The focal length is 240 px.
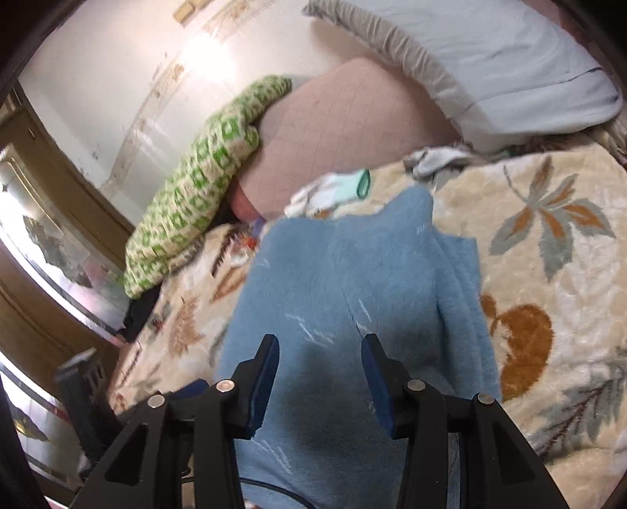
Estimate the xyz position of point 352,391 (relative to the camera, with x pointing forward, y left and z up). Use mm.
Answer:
(144, -22, -76)

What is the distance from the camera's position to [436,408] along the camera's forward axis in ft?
0.206

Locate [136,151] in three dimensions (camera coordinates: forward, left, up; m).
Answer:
(0.746, 0.817, 0.556)

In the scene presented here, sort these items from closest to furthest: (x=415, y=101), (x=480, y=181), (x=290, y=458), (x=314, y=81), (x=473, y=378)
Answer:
(x=473, y=378), (x=290, y=458), (x=480, y=181), (x=415, y=101), (x=314, y=81)

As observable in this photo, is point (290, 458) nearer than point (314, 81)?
Yes

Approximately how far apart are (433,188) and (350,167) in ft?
0.557

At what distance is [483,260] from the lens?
18.2cm

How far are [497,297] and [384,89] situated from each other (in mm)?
353

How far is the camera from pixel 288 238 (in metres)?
0.266

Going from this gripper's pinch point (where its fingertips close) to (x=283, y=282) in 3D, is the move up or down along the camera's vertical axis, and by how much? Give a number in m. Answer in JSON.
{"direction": "up", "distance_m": 0.030}

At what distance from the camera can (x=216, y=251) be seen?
20.97 inches

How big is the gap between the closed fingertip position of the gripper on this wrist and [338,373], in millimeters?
42

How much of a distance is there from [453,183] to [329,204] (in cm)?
20.2

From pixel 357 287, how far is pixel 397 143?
0.298m

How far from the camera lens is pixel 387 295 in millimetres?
154

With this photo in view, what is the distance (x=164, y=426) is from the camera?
0.054 meters

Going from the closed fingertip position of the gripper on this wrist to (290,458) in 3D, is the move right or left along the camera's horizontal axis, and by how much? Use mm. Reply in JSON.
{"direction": "left", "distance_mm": 21}

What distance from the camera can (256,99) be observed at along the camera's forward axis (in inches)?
15.73

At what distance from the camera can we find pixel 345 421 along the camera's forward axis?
0.443ft

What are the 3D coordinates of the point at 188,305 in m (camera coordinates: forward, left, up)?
(0.478, 0.287, -0.066)

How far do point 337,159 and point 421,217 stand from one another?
0.915 ft

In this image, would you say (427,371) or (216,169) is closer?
(427,371)

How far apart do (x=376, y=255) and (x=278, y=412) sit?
13.8 cm

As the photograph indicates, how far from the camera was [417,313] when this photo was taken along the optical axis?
0.460 ft

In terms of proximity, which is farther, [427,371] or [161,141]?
[161,141]

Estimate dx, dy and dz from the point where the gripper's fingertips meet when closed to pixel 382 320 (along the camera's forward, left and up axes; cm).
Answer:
(2.1, -4.0, 0.8)

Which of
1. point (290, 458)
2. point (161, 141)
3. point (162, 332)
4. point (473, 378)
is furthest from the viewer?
point (161, 141)
